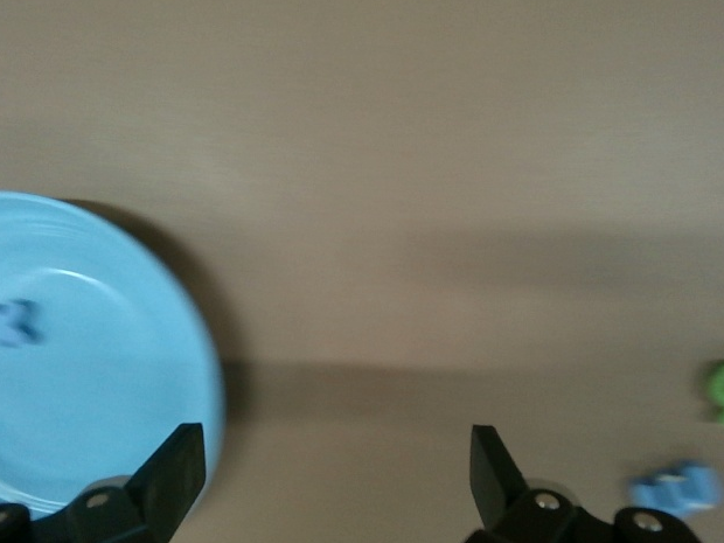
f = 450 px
Query: Depth estimate for the spot at (231, 115), please. Report lengths in centimetres. No need to be exact. Leave out the unit.
Result: 23
Query: If you stretched a string from the plate near (95, 356) straight to the blue letter near (676, 486), how long would it be? Report lengths in centimetres. No need to be exact. Leave out the unit.
Result: 32
Query: what depth is the plate near (95, 356) at
Report lengths in centimetres. No need to be exact. Leave out the unit.
Result: 24
Query: I'd like to know the distance between the spot at (524, 134) and the spot at (527, 193). Report lengths in centimetres. No need to be exact. Leave out the unit.
Result: 3
Query: What's the depth to the blue letter near (676, 486)? Report lengths in centimetres. No need to be exact. Leave out the unit.
Result: 23
Query: Estimate the camera's range to the spot at (666, 415). Report lengths in centimetres. No need to be exact. Leave out the unit.
Result: 23
Query: How much distance separates the camera from the spot at (461, 398)? Report lengths in centimetres. No need to be exact. Leave out the unit.
Result: 24
